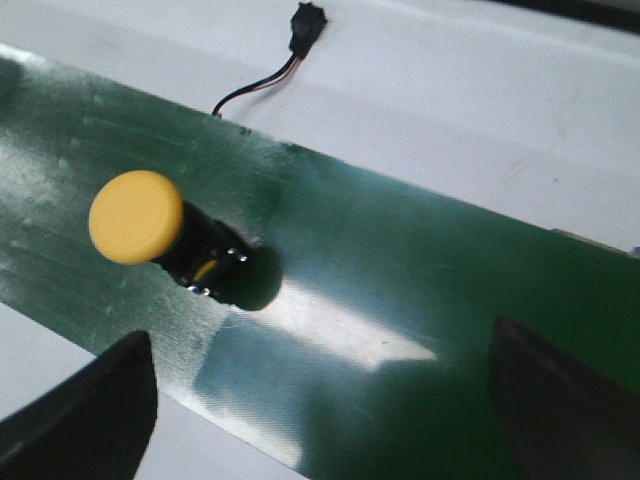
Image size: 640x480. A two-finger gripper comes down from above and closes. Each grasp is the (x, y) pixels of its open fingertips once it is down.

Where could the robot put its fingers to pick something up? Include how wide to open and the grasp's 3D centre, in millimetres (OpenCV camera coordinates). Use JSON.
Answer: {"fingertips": [[132, 297], [208, 178]], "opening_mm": 60, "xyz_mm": [-63, 4, 214]}

